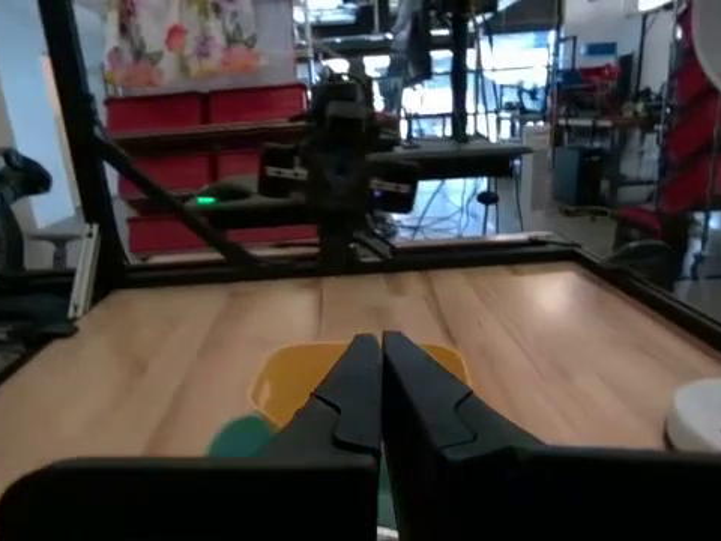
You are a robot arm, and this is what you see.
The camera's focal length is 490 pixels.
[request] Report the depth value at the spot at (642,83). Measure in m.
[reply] I'd estimate 4.59 meters.
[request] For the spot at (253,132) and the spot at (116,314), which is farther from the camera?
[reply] The spot at (253,132) lies farther out.
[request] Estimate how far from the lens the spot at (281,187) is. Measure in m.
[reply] Looks like 0.58 meters.
